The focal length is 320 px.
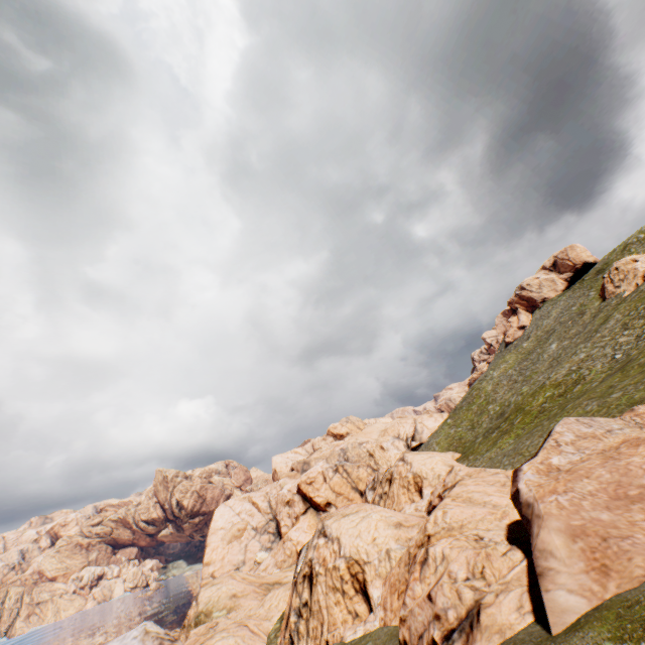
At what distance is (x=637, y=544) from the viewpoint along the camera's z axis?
7156 mm

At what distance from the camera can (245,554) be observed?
241 ft

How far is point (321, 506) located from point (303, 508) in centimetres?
482

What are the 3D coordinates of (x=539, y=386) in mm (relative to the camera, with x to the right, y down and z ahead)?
(34072, 10040, 50594)

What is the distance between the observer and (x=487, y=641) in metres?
8.18

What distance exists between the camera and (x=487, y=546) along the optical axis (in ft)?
40.8

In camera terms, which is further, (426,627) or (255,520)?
(255,520)

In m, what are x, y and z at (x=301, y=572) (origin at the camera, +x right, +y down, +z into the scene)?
(-1.47, 17.79, 22.91)

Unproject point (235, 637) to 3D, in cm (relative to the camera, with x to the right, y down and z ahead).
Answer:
(-634, 2289, 2344)

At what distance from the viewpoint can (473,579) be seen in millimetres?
10617

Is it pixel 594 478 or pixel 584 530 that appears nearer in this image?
pixel 584 530

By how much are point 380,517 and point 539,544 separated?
15866 mm

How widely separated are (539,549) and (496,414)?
208 ft

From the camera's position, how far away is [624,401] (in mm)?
23453

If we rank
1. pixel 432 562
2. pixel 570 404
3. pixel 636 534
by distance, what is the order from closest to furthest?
pixel 636 534 < pixel 432 562 < pixel 570 404

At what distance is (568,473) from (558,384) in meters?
41.5

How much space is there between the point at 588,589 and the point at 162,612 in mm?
108075

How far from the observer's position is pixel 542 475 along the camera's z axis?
12570mm

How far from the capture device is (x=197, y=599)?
3691 centimetres

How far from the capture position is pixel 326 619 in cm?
1920

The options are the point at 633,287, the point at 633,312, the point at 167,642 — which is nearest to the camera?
the point at 167,642

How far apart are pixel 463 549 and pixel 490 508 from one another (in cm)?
527
